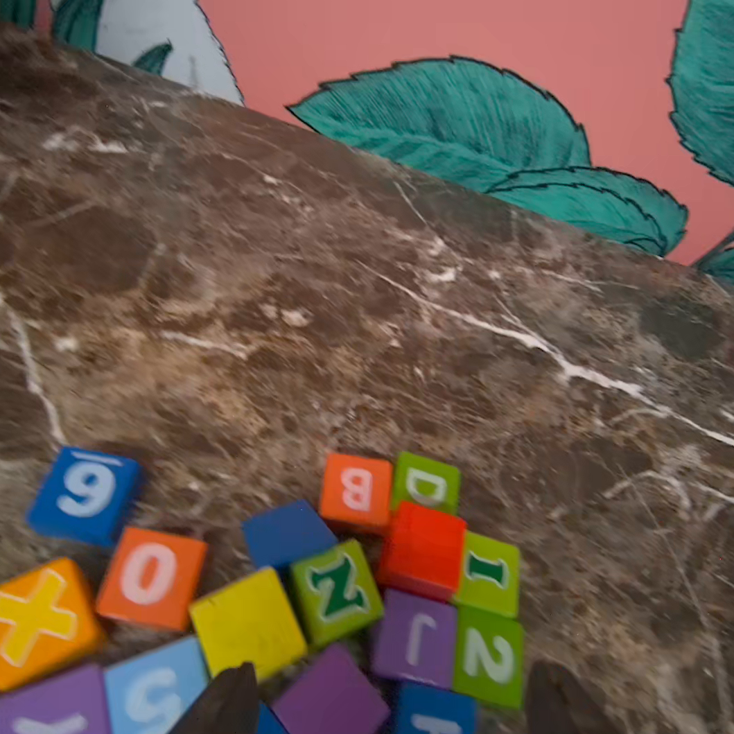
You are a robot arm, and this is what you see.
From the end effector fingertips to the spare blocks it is 11.0 centimetres.
